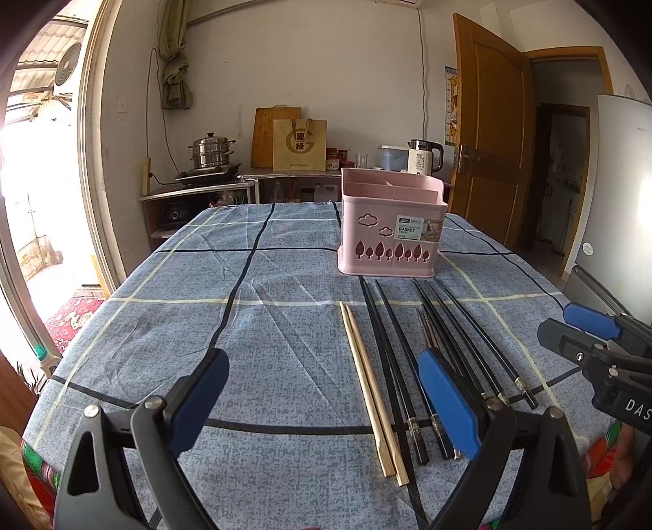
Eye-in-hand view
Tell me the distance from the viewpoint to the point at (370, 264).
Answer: 34.6cm
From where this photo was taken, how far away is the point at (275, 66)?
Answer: 121.6cm
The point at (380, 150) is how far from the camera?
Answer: 142.4cm
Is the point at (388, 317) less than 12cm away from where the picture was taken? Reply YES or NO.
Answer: NO
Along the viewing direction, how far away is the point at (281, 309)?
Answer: 27.5cm
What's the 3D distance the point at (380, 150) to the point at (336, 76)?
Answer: 62.7cm
